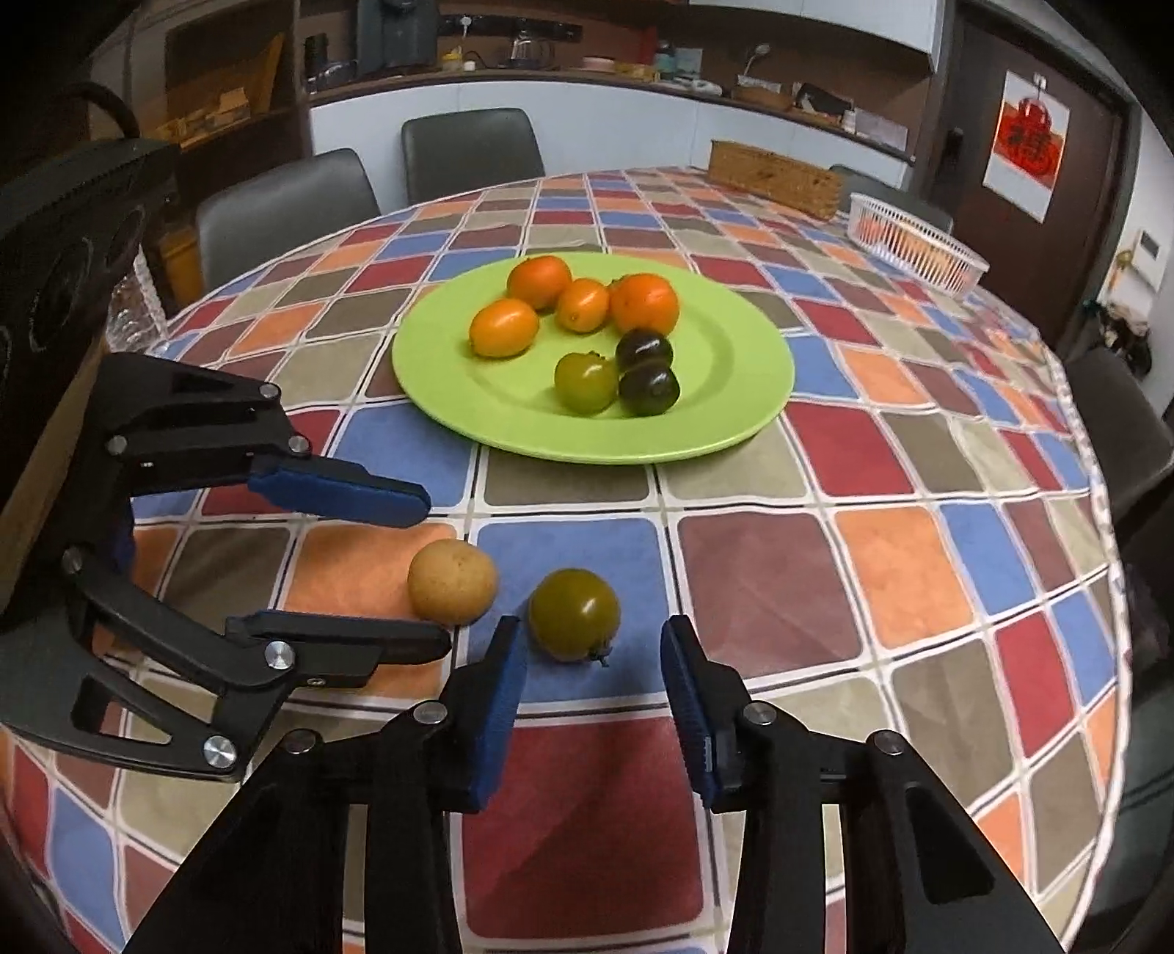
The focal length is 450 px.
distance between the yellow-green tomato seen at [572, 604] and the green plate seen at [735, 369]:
163 mm
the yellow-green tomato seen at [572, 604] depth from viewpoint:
126 mm
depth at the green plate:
225 mm
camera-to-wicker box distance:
625 mm
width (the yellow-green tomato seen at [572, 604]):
27 mm
